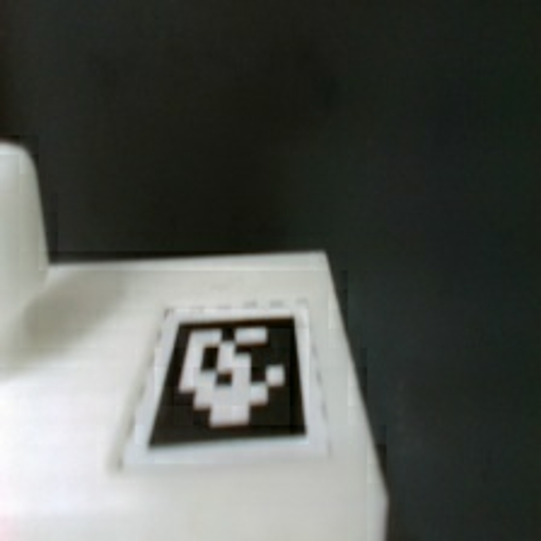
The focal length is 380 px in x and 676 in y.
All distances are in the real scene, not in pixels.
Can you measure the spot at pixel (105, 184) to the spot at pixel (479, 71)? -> approx. 12.0 centimetres
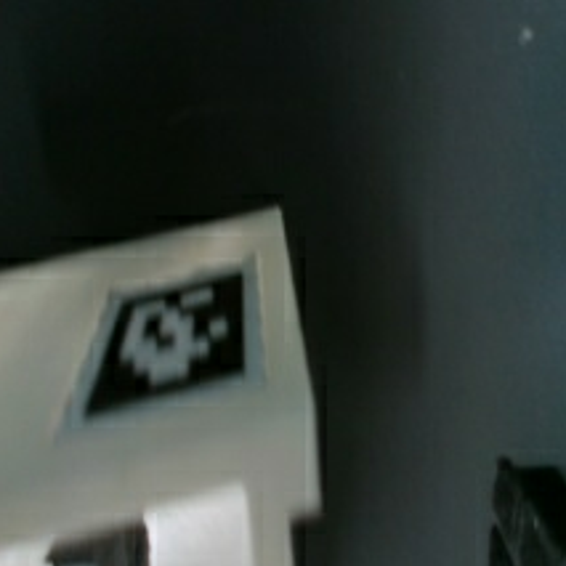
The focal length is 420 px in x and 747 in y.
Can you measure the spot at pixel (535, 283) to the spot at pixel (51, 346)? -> approx. 9.8 centimetres
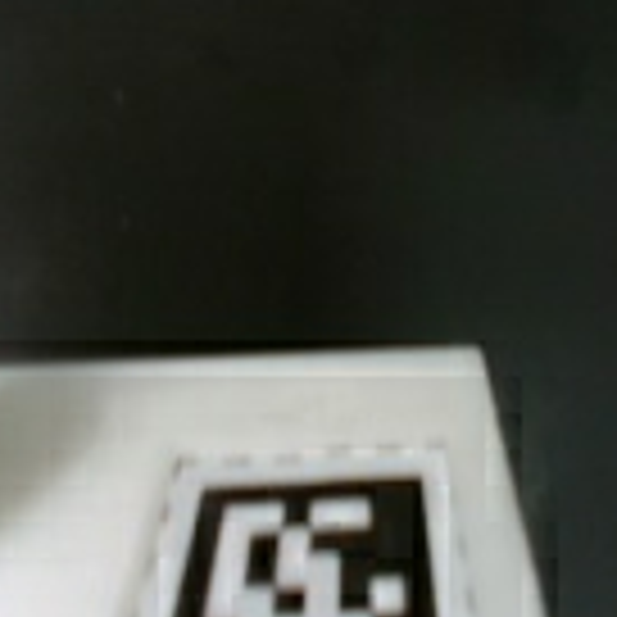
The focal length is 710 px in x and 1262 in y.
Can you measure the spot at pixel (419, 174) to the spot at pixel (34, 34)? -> approx. 6.5 centimetres
